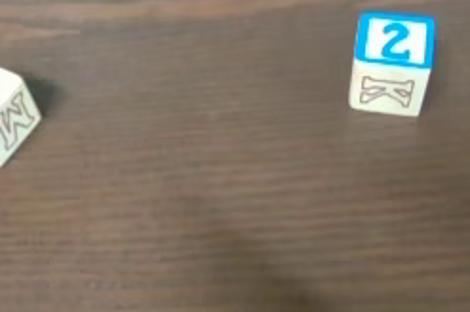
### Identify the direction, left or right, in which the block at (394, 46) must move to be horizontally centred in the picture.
left

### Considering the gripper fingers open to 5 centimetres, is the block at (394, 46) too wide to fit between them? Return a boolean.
false

